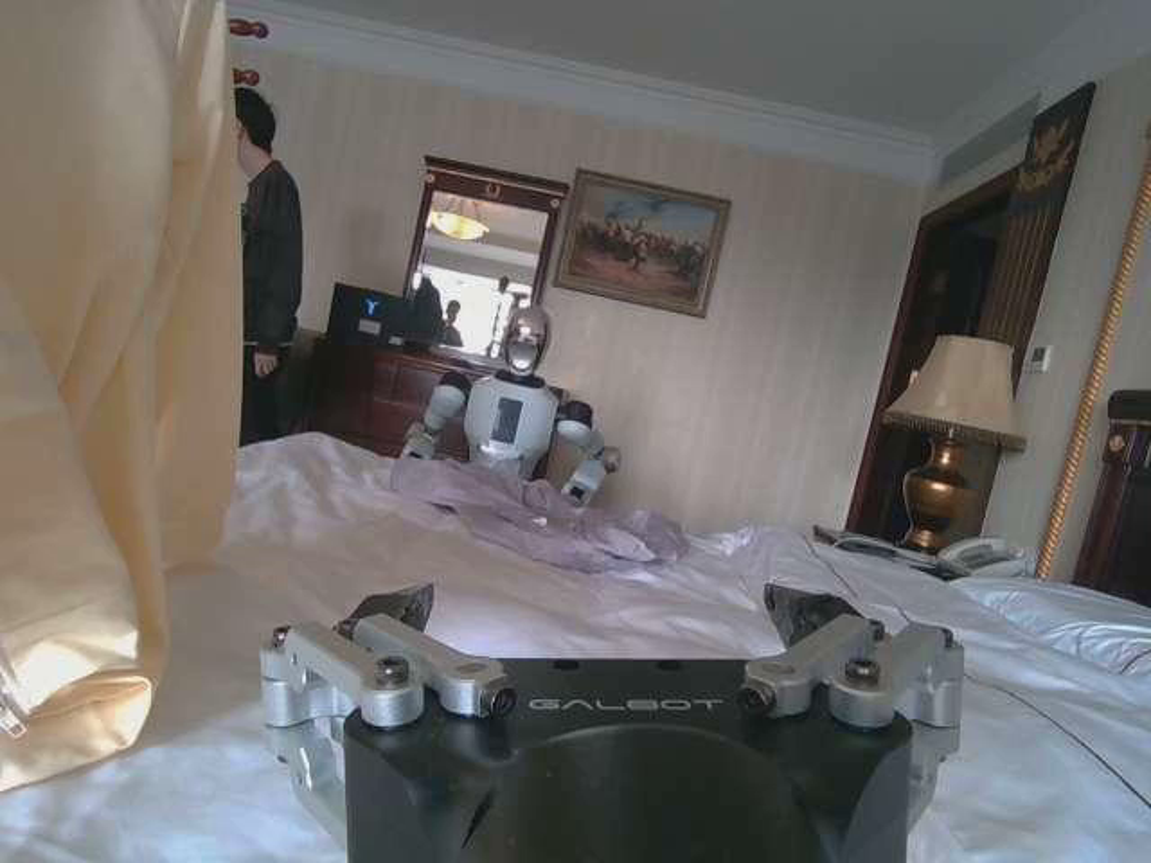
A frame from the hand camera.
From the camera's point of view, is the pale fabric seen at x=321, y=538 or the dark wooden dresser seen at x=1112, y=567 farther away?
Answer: the dark wooden dresser
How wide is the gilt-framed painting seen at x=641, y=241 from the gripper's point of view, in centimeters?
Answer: 77.5 centimeters
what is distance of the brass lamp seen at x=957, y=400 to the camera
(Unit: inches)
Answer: 87.5 inches
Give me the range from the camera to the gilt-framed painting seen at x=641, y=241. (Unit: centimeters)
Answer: 361.6 centimeters
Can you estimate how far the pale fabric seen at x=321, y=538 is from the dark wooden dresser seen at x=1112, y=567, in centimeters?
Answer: 190.4 centimeters
